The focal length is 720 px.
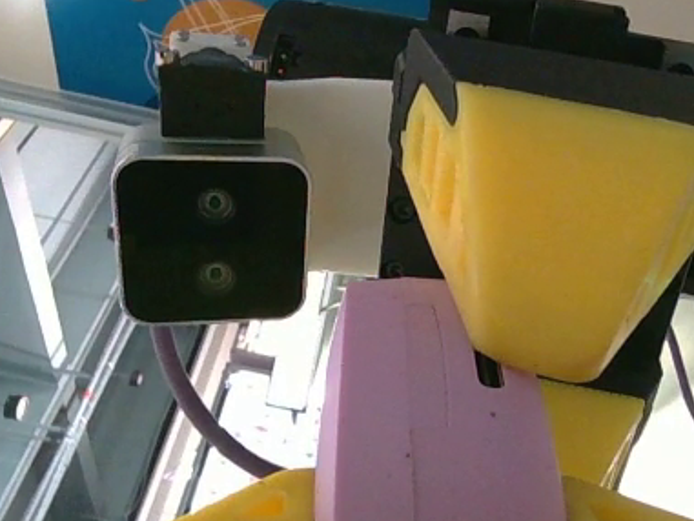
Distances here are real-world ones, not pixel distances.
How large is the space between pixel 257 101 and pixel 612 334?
0.105m

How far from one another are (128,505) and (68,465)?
602 mm

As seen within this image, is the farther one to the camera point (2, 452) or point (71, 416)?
point (71, 416)

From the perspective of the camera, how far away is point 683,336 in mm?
738

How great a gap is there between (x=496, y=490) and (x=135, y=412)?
5728mm

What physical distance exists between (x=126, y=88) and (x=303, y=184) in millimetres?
751

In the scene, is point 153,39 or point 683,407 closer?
point 683,407

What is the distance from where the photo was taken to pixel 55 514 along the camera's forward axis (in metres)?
5.155

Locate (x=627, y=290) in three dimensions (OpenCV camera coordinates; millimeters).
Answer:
(32, 3, 78)

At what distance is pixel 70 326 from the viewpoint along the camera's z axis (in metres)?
5.137

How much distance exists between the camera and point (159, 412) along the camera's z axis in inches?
215.75

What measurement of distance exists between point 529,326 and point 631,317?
0.49 inches

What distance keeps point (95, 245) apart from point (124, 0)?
4929 mm

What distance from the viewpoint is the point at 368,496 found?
2.84 inches

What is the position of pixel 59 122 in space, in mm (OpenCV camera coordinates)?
(-329, -160, 870)

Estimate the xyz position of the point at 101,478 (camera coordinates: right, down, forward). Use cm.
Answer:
(-169.9, 152.2, 524.3)

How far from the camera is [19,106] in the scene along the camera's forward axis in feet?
2.828

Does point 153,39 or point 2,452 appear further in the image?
point 2,452

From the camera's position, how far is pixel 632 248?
3.01 inches

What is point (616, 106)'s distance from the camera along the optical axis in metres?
0.074

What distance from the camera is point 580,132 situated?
7.4cm

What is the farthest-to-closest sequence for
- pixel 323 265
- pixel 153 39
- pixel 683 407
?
pixel 153 39 → pixel 683 407 → pixel 323 265

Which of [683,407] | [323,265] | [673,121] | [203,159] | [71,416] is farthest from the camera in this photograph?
[71,416]
